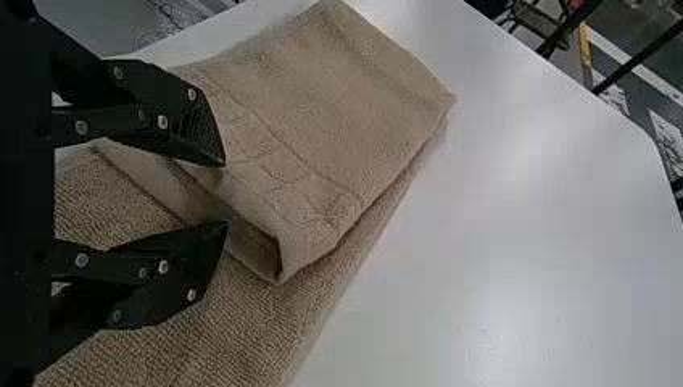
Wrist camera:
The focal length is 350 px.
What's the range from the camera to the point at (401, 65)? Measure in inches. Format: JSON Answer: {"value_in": 14.3}
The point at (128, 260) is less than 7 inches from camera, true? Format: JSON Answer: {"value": true}
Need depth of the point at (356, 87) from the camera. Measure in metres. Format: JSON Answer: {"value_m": 0.323}
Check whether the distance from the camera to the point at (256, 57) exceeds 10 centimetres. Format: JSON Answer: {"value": true}
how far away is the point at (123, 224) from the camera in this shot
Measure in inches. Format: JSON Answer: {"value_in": 7.6}
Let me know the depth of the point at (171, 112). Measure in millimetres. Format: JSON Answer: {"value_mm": 147}
